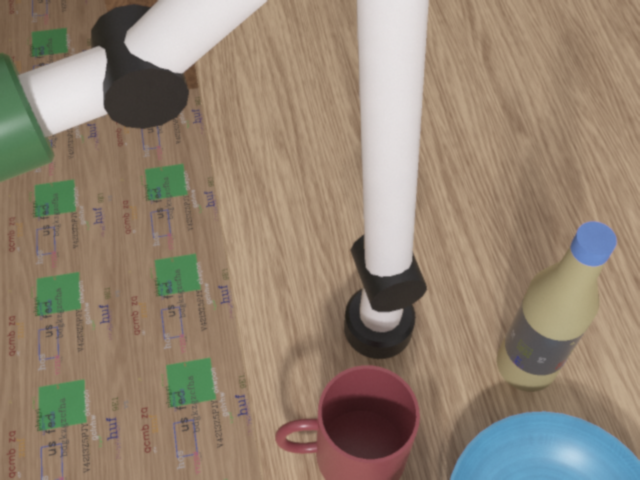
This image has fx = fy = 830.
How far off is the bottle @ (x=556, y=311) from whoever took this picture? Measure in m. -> 0.683 m
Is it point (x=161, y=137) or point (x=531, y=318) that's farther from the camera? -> point (x=161, y=137)
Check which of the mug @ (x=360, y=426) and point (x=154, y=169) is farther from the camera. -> point (x=154, y=169)
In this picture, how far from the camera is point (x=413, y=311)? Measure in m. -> 0.814 m
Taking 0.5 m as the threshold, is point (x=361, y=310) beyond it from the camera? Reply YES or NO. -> YES
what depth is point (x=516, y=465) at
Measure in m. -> 0.758 m
